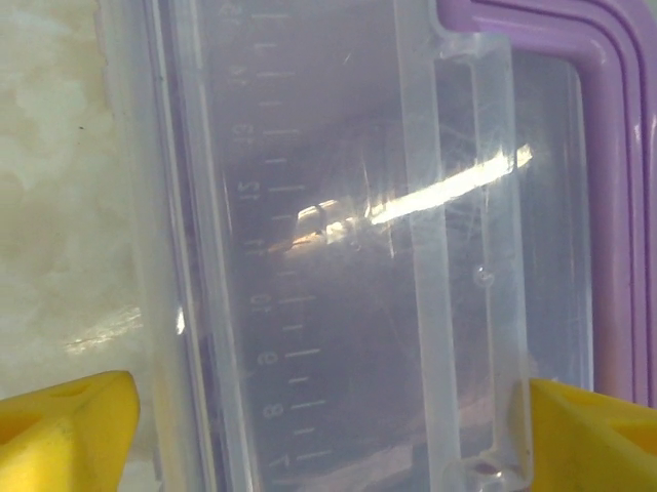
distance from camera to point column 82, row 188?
~18.1cm
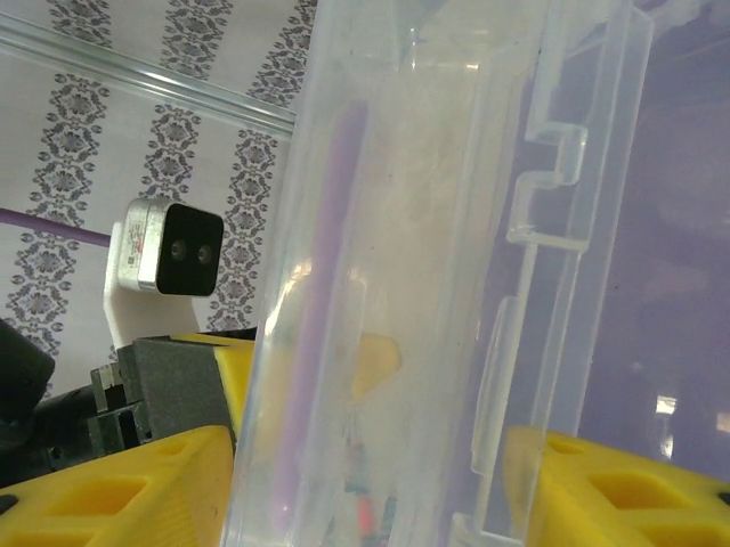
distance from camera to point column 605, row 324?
~23.3cm
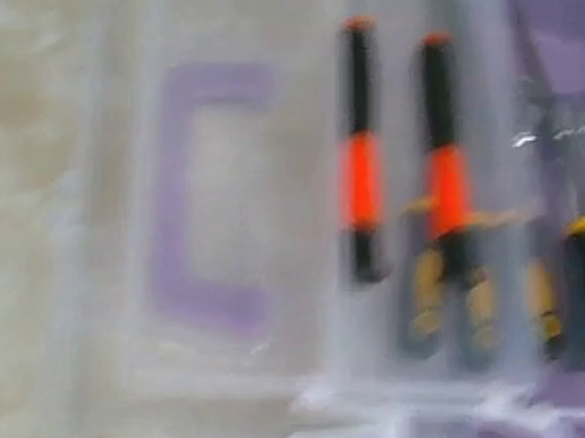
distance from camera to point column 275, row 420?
~34.6cm
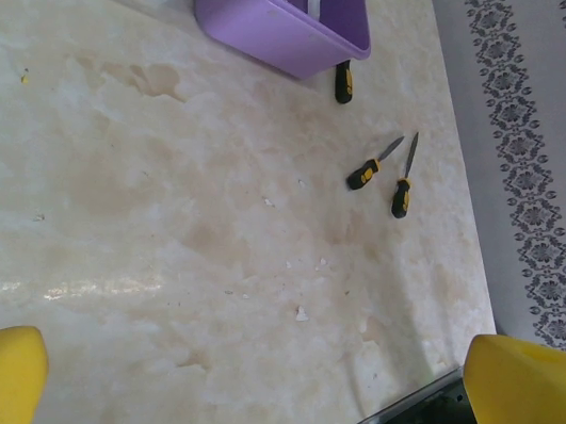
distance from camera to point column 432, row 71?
~69.7cm
